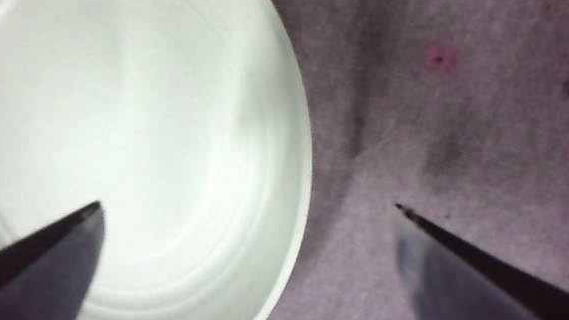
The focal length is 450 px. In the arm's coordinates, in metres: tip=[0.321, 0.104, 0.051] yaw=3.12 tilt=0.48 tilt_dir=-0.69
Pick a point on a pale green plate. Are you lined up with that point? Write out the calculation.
Pale green plate: pixel (116, 88)
Going straight down, the gripper lands at: (283, 194)
Error right in the picture ~ -0.079 m
Error up in the picture ~ 0.036 m
Picture right, in the arm's axes = (cos(yaw), sin(yaw)) = (cos(3.12), sin(3.12)) = (-1.000, 0.022)
Picture up, in the arm's axes = (-sin(yaw), cos(yaw)) = (-0.022, -1.000)
Move = error right * picture right + error up * picture up = -0.079 * (-1.000, 0.022) + 0.036 * (-0.022, -1.000) = (0.078, -0.038) m
Goal = tip + move = (0.321, 0.104) + (0.078, -0.038) = (0.399, 0.066) m
Distance to move = sqrt(0.078**2 + (-0.038)**2) = 0.087 m
Lined up (within 0.02 m)? 0.087 >= 0.02, so no
